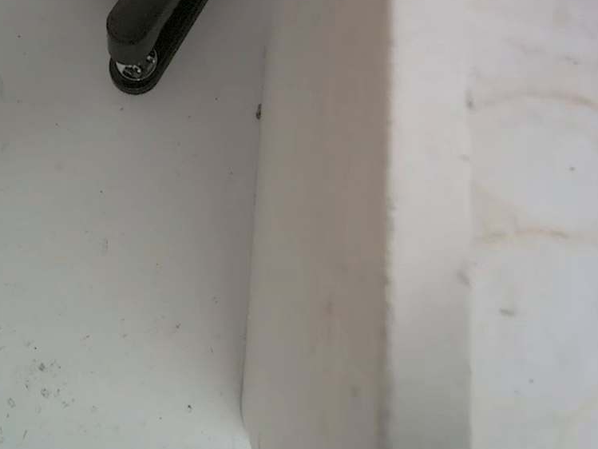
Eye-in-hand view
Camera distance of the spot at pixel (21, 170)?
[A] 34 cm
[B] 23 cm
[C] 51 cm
A
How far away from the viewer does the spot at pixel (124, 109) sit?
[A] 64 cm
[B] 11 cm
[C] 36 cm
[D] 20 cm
C
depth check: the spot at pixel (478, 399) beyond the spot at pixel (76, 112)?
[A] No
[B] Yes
A
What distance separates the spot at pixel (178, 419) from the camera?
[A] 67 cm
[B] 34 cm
B
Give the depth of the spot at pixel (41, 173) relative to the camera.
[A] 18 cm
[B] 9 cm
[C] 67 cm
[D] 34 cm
D
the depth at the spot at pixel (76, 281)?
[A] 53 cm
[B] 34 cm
B
